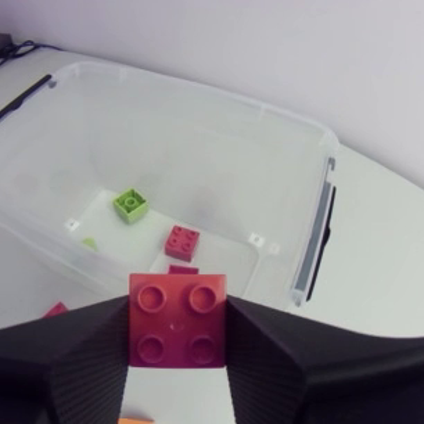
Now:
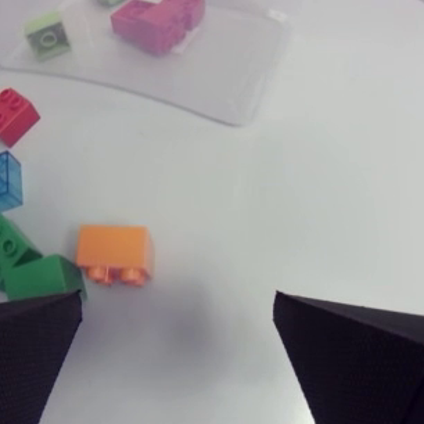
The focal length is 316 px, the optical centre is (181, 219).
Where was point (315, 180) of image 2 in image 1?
hidden
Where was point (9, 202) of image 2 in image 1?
hidden
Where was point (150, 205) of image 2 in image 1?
[154, 399]
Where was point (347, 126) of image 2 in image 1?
hidden
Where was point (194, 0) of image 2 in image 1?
[192, 240]
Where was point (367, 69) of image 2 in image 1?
[316, 288]
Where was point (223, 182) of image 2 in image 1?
[198, 388]
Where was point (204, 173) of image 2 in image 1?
[187, 383]
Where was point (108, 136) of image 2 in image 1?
hidden
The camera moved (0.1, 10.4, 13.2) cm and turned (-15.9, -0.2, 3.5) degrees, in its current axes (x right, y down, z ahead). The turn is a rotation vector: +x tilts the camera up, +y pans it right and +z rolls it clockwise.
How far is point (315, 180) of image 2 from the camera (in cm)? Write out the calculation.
In image 1: hidden, so can't triangulate
Depth by eye ≈ 17.9 cm
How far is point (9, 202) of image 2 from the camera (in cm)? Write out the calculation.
In image 1: hidden, so can't triangulate
Depth by eye ≈ 17.2 cm
